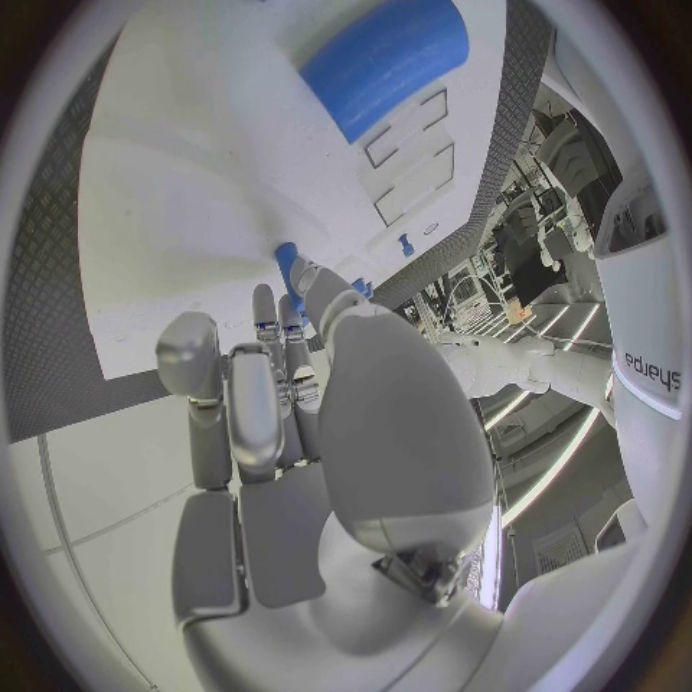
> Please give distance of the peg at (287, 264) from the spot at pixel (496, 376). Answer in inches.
19.3 in
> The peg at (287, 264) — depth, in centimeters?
12.2 cm
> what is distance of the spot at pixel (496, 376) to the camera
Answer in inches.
14.7 in
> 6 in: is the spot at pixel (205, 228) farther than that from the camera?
Nope
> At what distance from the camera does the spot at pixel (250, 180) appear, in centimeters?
8.0 cm
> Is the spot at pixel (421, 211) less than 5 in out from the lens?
Nope
